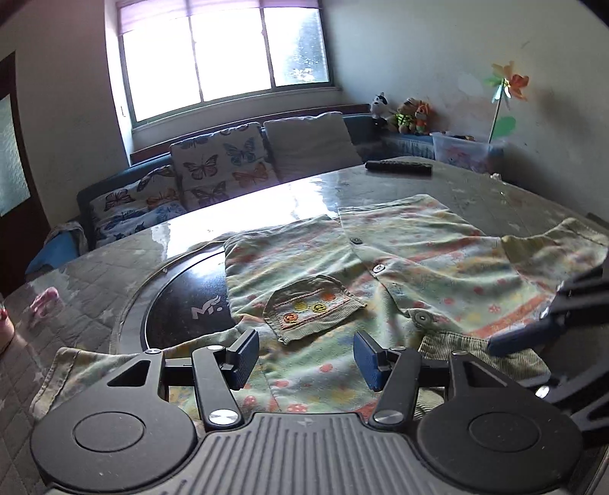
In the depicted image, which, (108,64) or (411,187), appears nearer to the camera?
(411,187)

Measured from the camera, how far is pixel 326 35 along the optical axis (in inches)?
88.88

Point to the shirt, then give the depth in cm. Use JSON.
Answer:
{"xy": [411, 266], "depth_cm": 27.4}

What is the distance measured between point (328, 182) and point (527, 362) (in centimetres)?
52.6

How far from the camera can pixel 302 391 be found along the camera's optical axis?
18.3cm

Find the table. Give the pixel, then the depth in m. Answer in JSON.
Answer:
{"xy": [95, 281], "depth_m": 0.371}

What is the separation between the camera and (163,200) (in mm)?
1529

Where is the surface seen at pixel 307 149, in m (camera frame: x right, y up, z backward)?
(0.002, 0.800, -1.794)

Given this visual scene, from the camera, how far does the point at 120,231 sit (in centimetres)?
131.8

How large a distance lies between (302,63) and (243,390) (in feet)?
10.128

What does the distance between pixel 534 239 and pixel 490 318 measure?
0.628ft

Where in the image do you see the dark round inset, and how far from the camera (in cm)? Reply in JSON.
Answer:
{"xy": [190, 297], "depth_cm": 31.0}

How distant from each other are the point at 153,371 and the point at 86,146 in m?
2.092

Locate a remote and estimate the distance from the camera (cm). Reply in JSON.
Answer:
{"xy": [397, 167], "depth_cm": 61.7}

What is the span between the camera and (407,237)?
0.343 m

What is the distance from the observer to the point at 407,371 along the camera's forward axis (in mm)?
85

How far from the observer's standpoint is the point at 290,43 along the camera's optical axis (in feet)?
7.236

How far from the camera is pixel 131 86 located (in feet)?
5.879

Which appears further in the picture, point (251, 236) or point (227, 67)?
point (227, 67)

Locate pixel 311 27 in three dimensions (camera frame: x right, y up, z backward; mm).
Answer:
(38, 2537, -2184)

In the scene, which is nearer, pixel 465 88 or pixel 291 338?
pixel 291 338
